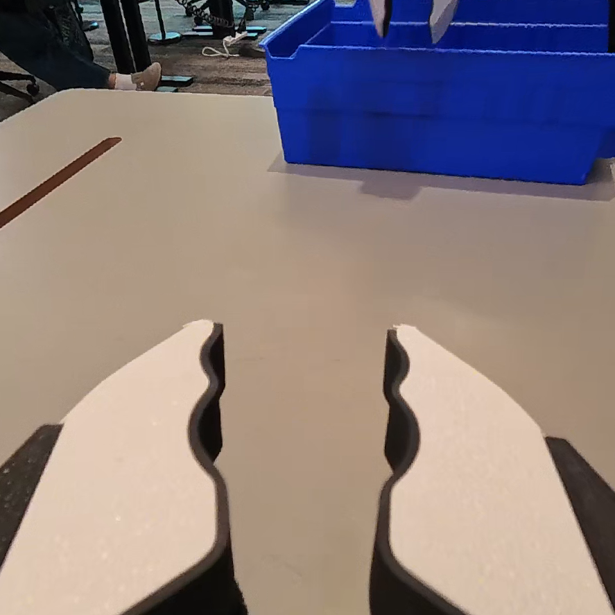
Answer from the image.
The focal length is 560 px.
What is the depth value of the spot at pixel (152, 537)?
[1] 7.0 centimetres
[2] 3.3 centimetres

[1]

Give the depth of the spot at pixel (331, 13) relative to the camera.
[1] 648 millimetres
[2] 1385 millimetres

[1]

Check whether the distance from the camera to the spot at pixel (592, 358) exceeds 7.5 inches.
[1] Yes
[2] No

[1]

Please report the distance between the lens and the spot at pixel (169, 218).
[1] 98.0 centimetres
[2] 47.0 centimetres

[2]

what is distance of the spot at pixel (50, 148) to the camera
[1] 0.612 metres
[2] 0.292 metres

[1]

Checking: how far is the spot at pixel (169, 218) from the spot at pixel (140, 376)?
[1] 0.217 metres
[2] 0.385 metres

[2]

